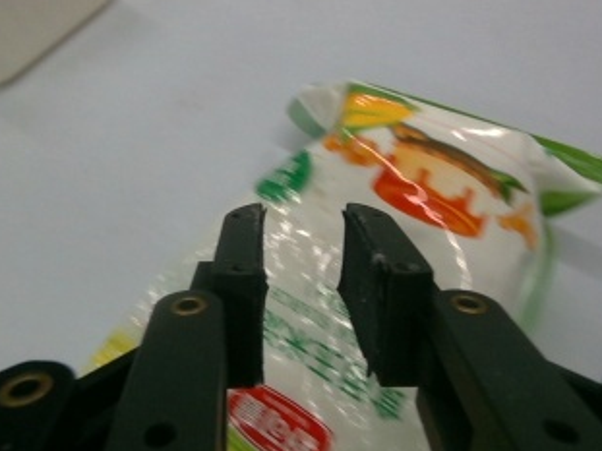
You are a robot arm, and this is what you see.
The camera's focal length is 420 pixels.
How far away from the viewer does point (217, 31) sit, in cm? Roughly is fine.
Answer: 29 centimetres, roughly.
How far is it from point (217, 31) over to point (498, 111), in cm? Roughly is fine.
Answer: roughly 19 centimetres
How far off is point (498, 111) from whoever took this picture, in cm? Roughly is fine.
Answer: About 23 centimetres from the camera.
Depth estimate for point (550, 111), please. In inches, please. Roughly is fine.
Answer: Somewhere near 9 inches.
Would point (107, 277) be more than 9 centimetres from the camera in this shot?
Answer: Yes
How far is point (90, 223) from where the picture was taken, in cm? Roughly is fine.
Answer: Around 20 centimetres.
